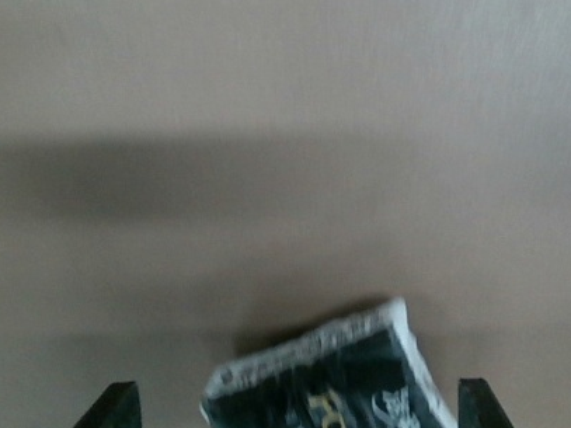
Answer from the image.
What move in the gripper's own frame would carry the fingertips to the teal packet near (x=314, y=416)? Roughly is fine.
4 mm right, then 11 mm down, then 5 mm forward.
